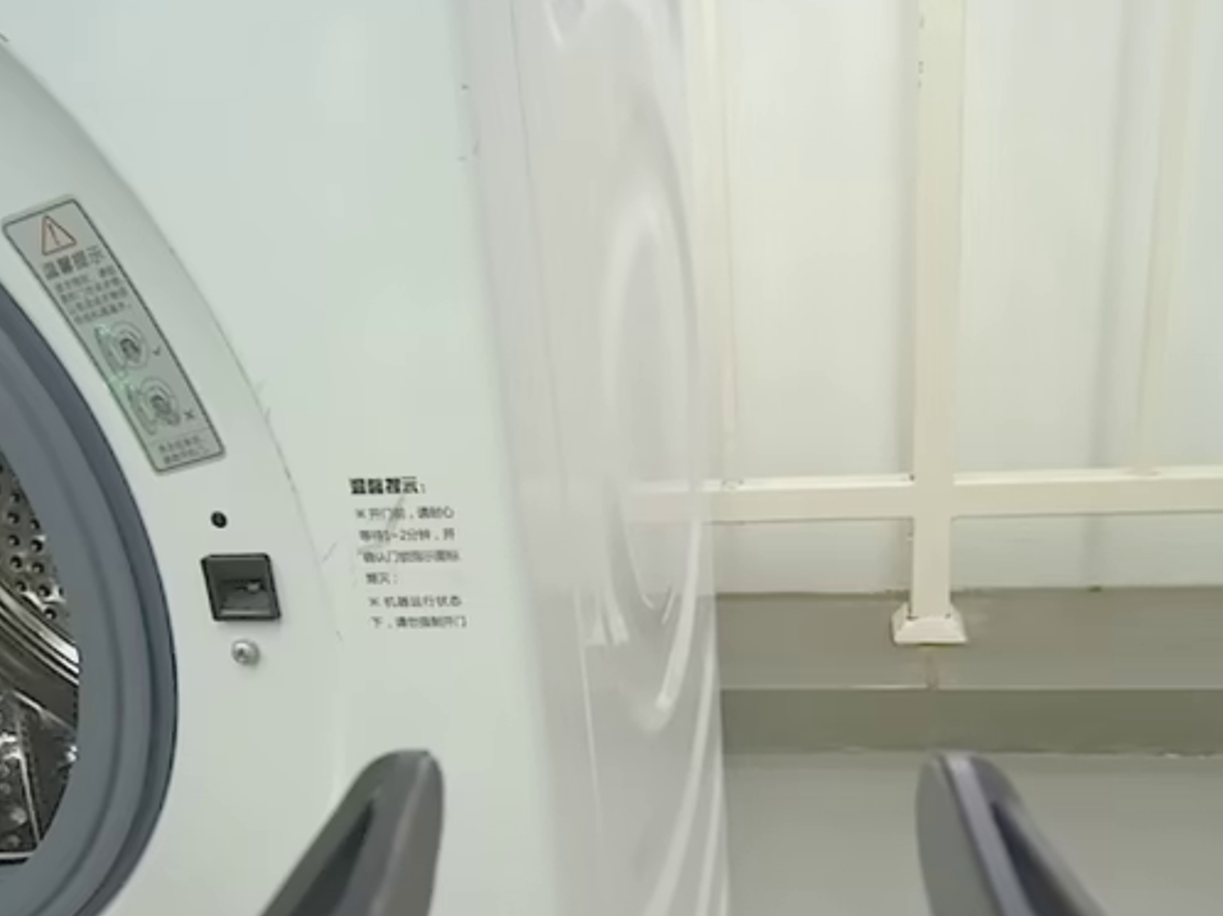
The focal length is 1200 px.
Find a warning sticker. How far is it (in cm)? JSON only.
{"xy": [79, 271], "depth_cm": 34.0}
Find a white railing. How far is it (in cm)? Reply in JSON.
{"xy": [929, 499], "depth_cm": 113.9}
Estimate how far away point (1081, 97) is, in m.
1.075
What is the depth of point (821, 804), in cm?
106.1
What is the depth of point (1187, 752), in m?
1.125
